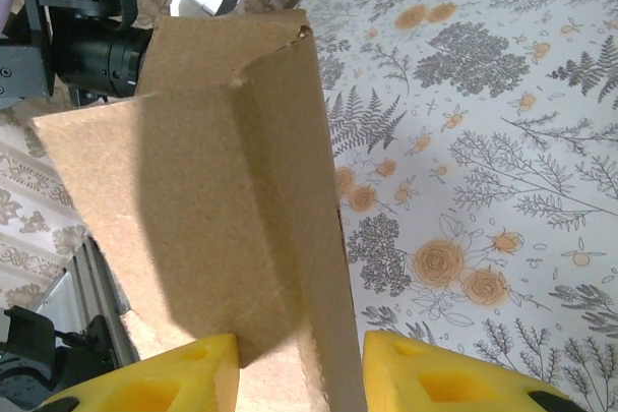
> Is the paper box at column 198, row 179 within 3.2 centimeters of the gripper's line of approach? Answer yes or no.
No.
